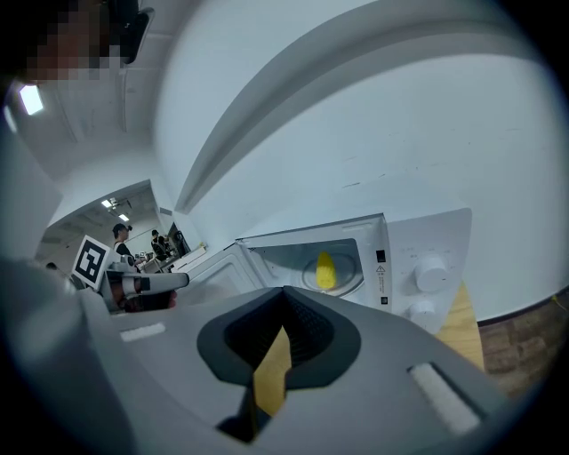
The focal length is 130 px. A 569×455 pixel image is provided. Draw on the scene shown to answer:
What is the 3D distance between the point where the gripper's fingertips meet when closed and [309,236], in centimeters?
13.6

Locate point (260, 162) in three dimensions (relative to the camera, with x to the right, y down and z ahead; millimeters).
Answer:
(-124, -338, 679)

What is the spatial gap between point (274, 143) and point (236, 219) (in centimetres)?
66.8

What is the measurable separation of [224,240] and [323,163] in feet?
4.081

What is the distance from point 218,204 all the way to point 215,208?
93 millimetres

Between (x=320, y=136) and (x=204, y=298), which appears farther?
(x=320, y=136)

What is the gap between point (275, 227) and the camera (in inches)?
12.20

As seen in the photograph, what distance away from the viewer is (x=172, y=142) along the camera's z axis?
0.929 metres

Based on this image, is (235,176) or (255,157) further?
(235,176)

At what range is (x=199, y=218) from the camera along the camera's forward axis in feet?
5.306

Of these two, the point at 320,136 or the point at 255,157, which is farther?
the point at 255,157

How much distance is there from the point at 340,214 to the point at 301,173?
0.429m

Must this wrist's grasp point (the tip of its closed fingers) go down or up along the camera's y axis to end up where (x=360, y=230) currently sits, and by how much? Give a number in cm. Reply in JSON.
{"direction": "up", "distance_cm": 4.5}

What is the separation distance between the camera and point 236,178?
846mm

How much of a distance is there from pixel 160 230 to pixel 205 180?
193.68 inches

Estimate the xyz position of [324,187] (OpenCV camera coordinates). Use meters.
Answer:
(0.172, -0.159, 0.538)

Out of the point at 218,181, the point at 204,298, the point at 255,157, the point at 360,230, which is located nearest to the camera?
the point at 360,230

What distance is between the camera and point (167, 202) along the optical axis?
6.034 ft

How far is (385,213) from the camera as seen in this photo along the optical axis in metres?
0.136

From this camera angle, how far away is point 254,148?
66.7 cm

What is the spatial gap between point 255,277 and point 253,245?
0.357 feet

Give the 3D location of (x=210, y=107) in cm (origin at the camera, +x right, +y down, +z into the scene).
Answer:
(-37.5, -59.6, 50.0)

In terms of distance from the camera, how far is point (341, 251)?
45.7cm

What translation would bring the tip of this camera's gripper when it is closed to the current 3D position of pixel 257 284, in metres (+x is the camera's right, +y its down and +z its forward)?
(-0.072, 0.125, 0.268)

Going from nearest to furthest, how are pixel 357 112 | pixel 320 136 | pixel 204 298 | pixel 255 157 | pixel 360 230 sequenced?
pixel 360 230
pixel 204 298
pixel 357 112
pixel 320 136
pixel 255 157

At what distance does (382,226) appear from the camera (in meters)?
0.144

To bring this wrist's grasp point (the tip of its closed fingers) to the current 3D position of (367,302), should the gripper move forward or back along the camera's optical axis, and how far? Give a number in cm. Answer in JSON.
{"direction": "forward", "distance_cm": 10.8}
